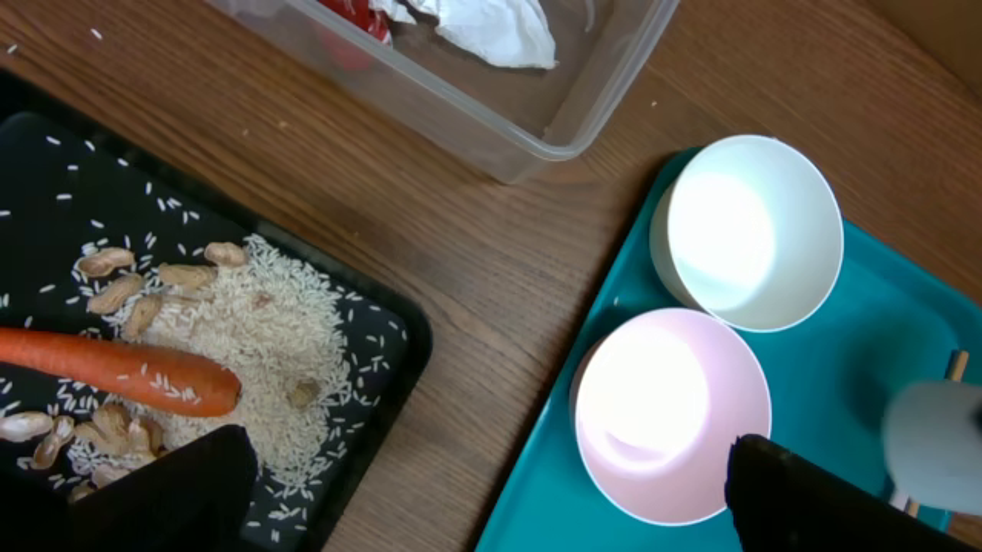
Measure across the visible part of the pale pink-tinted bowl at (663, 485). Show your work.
Real span ~ 12.1 cm
Opposite edges: (613, 501), (721, 323)
Span in pixels = sqrt((721 - 613)**2 + (501 - 323)**2) = 208 px
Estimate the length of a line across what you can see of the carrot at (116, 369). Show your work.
Real span ~ 2.4 cm
Opposite edges: (111, 391), (124, 344)
Span in pixels = sqrt((124 - 111)**2 + (391 - 344)**2) = 49 px
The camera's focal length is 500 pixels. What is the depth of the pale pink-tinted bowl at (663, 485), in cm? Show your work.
Depth = focal length * real span / span in pixels = 500 * 12.1 / 208 = 29.1 cm
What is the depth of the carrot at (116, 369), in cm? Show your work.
Depth = focal length * real span / span in pixels = 500 * 2.4 / 49 = 24.5 cm
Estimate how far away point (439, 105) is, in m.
0.249
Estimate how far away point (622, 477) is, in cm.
30.4
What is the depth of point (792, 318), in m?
0.311
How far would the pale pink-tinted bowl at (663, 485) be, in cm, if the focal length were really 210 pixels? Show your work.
Depth = focal length * real span / span in pixels = 210 * 12.1 / 208 = 12.2 cm
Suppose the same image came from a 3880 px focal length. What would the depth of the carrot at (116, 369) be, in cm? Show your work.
Depth = focal length * real span / span in pixels = 3880 * 2.4 / 49 = 190.0 cm
